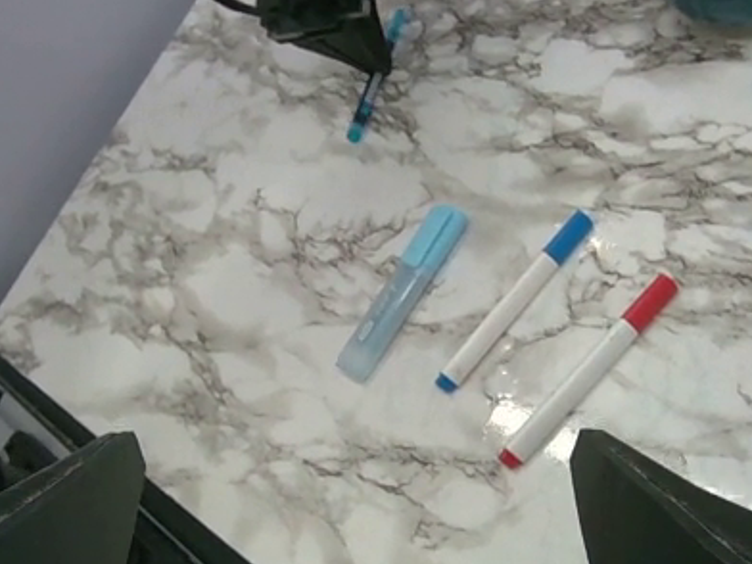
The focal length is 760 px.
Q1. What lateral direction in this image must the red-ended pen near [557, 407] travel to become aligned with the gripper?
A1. left

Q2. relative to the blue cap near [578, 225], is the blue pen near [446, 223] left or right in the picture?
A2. left

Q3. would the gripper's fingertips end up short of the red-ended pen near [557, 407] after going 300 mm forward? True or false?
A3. False

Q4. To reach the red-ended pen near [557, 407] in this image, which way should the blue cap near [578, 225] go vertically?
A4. down

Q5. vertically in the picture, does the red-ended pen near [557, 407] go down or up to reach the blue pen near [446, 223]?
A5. up

